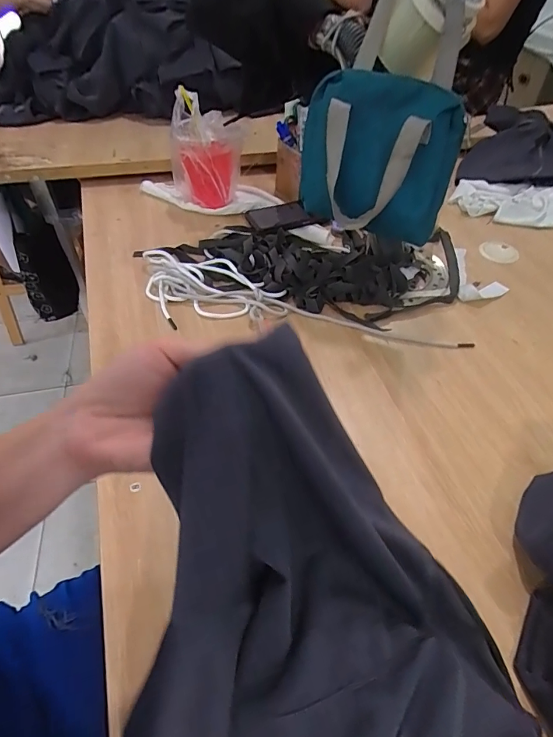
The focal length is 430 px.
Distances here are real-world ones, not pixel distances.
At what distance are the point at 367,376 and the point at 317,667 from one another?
1.167 feet

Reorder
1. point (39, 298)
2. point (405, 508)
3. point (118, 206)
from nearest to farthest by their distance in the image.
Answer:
point (405, 508) → point (118, 206) → point (39, 298)

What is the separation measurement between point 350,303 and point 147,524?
0.42m

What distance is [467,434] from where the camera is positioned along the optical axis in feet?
1.66

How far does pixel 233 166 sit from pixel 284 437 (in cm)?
75.5

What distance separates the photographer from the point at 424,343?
608mm

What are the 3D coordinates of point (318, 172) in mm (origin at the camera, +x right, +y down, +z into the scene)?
(57, -265, 575)

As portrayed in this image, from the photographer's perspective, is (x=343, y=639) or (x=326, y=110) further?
(x=326, y=110)

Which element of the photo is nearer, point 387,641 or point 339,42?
point 387,641

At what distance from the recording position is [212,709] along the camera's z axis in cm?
25.1

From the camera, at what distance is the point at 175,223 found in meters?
0.86

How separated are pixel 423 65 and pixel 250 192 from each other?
1.477 ft

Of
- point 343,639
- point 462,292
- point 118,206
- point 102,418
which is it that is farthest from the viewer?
point 118,206

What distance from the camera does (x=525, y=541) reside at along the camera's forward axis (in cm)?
39.2

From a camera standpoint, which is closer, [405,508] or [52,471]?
[52,471]

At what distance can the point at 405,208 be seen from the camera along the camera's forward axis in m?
0.55

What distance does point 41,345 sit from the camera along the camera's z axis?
1.62 meters

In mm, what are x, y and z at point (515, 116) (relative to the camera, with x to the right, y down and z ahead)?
(587, -620, 1049)

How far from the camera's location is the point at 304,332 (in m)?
0.63

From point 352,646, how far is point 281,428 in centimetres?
16.6

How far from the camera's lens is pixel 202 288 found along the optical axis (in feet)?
2.21

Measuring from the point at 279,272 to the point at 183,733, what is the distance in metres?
0.55

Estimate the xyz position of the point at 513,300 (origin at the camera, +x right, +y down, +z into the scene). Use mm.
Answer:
(376, -108, 676)
